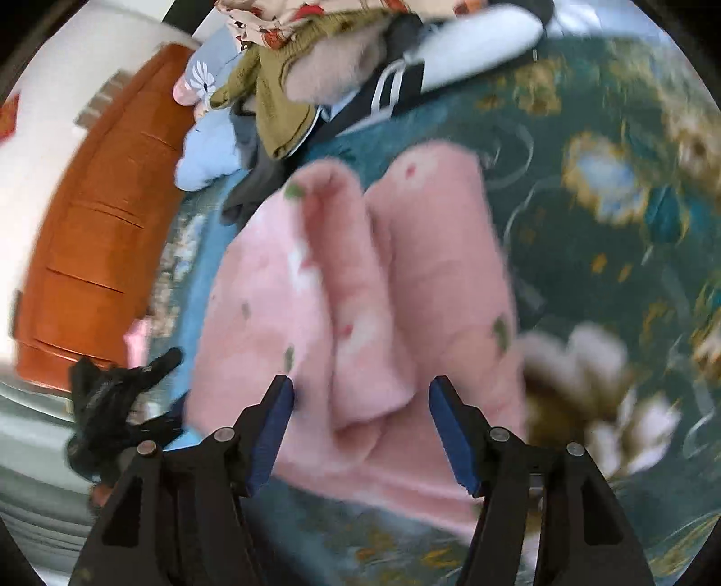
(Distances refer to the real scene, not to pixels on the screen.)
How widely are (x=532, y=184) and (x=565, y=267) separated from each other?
0.069 m

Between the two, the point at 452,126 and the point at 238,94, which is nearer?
the point at 452,126

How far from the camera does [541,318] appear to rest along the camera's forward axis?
13.9cm

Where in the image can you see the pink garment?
(352, 293)

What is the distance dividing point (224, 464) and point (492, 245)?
0.162 metres

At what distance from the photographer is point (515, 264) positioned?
0.520 ft

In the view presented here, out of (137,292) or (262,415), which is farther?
(137,292)

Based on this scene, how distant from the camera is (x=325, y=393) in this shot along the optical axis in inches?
4.49

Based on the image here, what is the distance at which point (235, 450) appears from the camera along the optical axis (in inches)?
2.76

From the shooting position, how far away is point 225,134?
0.464 m

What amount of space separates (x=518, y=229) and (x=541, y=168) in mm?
60

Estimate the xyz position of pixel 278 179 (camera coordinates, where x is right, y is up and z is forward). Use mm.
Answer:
(-119, 186, 365)

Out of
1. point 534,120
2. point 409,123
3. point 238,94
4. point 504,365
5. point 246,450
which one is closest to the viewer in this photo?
point 246,450

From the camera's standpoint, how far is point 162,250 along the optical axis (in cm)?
86.1

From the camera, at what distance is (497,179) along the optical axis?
7.03 inches

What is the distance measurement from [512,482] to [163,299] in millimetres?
884

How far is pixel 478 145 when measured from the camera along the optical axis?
0.195 metres

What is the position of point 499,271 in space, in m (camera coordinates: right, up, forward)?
(0.078, 0.019, 0.141)
